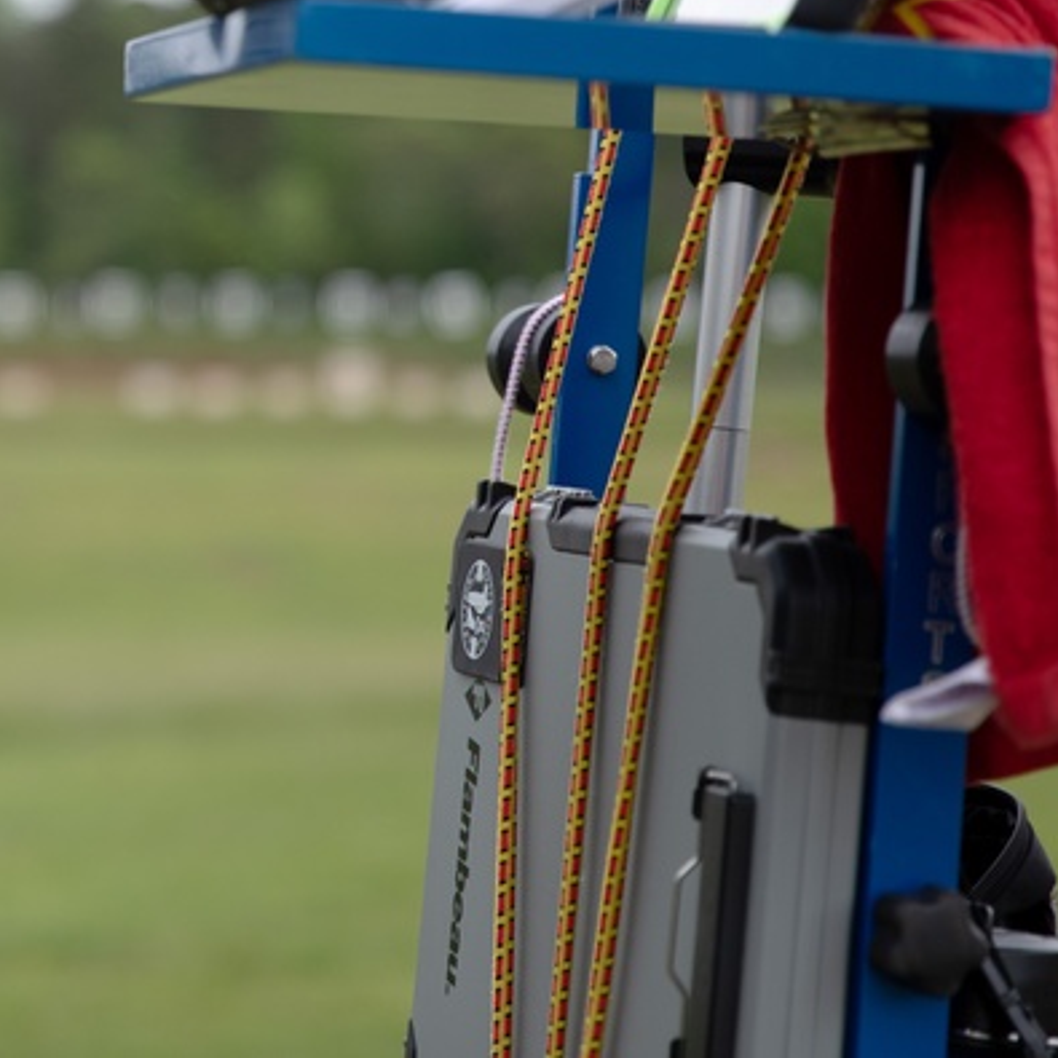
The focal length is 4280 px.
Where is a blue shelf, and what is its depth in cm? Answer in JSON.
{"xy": [550, 68], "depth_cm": 133.1}
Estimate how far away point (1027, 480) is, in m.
1.349
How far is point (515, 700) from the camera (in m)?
1.606
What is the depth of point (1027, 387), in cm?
135.6
